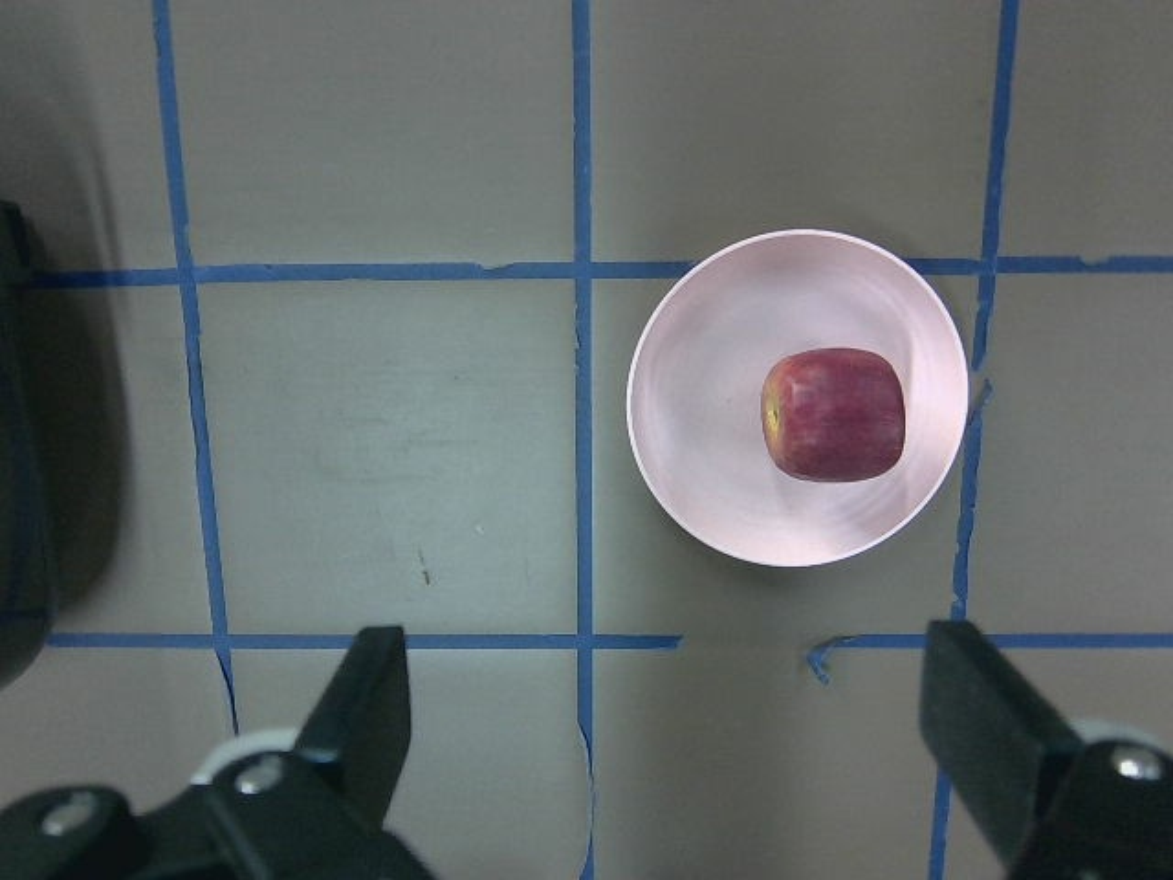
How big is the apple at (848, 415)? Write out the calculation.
True span: about 7.6 cm
Opposite edges: (761, 415), (904, 415)
Span in the image = 904 - 761 = 143 px
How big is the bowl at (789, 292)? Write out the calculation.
True span: about 19.4 cm
Opposite edges: (627, 397), (966, 397)
Span in the image = 966 - 627 = 339 px
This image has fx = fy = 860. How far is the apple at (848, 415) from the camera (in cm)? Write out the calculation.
Distance = focal length * true span / span in the image = 860 * 7.6 / 143 = 45.7 cm
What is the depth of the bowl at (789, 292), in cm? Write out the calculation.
Distance = focal length * true span / span in the image = 860 * 19.4 / 339 = 49.2 cm
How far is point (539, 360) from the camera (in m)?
0.518
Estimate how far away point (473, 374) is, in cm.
52.1
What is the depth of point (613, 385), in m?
0.521
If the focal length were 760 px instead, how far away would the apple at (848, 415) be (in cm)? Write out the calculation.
Distance = focal length * true span / span in the image = 760 * 7.6 / 143 = 40.4 cm
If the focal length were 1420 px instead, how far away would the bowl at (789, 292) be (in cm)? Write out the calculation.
Distance = focal length * true span / span in the image = 1420 * 19.4 / 339 = 81.3 cm
